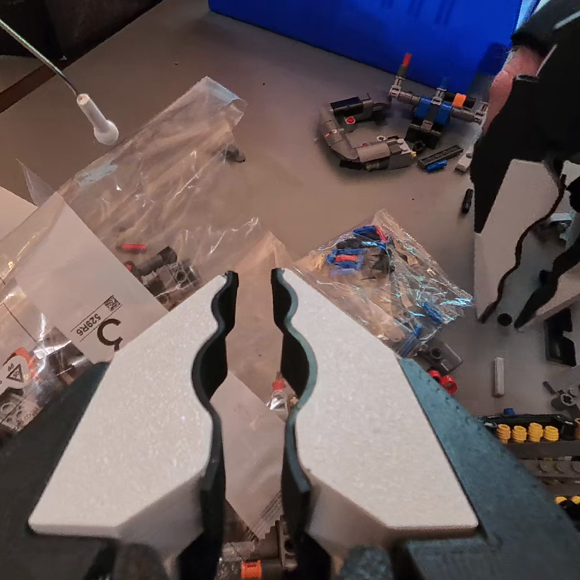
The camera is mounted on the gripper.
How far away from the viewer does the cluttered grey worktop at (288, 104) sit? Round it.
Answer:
0.39 m
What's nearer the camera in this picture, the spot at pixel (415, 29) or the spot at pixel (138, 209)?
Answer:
the spot at pixel (138, 209)
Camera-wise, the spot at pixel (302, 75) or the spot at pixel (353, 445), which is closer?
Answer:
the spot at pixel (353, 445)
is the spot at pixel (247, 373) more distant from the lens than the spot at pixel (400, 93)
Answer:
no
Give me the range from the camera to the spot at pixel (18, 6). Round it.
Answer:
0.36 m
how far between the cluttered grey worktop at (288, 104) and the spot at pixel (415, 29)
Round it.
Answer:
0.11 m
